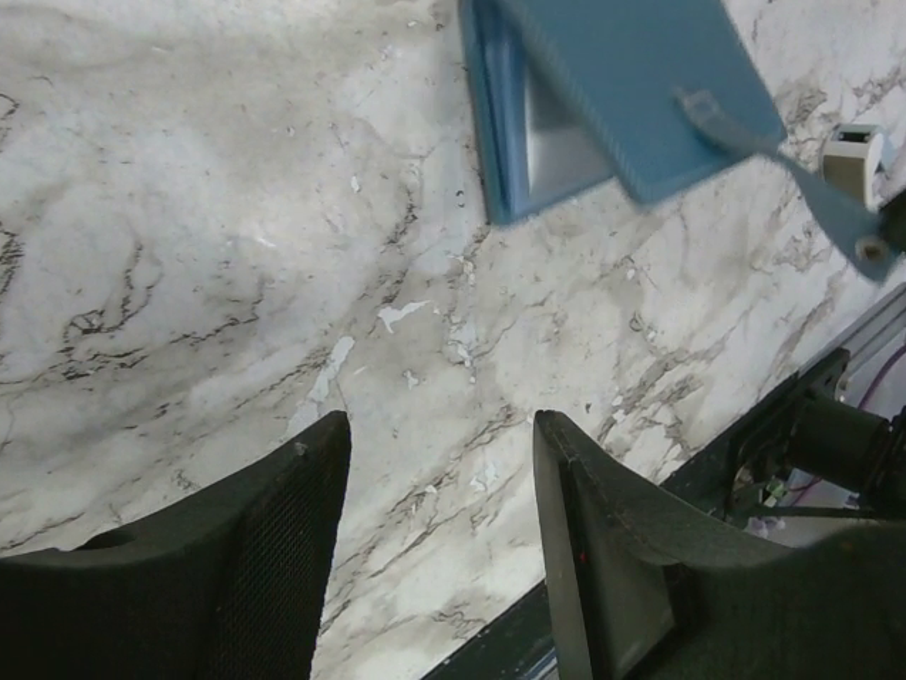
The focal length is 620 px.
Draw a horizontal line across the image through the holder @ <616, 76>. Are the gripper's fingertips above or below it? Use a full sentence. The gripper's fingertips appear below the holder @ <616, 76> in the image.
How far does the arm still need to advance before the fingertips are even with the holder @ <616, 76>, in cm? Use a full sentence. Measured along the approach axis, the fingertips are short of the holder @ <616, 76> by 8.7cm.
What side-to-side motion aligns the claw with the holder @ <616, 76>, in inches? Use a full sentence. The left/right displacement of the holder @ <616, 76> relative to the tool tip is 1.9in right.
